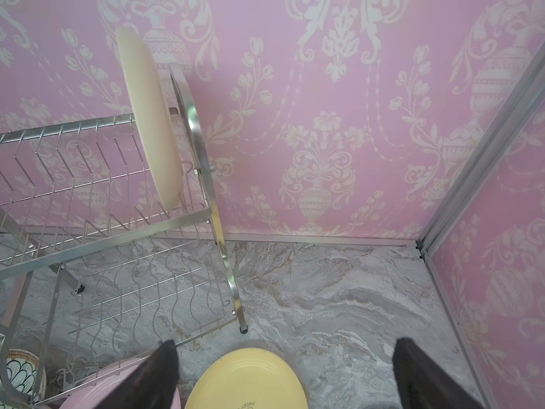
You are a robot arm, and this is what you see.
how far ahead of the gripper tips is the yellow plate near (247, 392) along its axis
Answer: The yellow plate near (247, 392): 0.189 m.
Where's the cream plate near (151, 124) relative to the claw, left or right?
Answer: Should be left.
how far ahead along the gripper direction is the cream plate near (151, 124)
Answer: 0.177 m along the approach axis.
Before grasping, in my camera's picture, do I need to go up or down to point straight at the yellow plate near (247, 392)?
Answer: Looks like down.
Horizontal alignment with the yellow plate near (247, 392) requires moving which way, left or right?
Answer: Left, no doubt.
